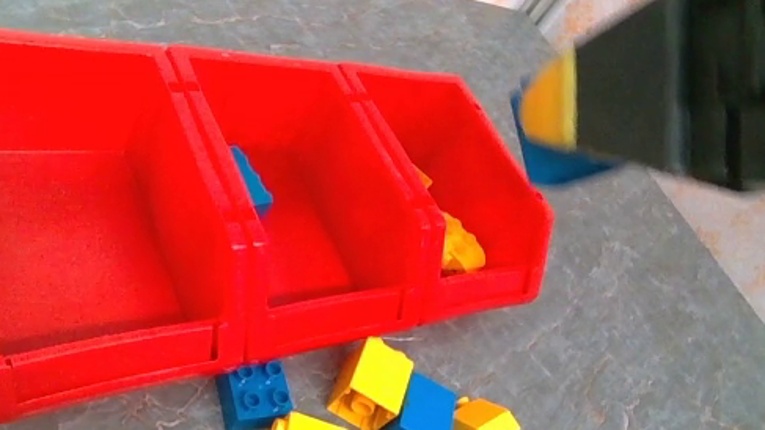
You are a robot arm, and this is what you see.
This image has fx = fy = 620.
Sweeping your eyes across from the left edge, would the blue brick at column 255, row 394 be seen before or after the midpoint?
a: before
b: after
a
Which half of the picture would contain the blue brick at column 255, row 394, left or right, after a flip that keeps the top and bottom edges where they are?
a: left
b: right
b
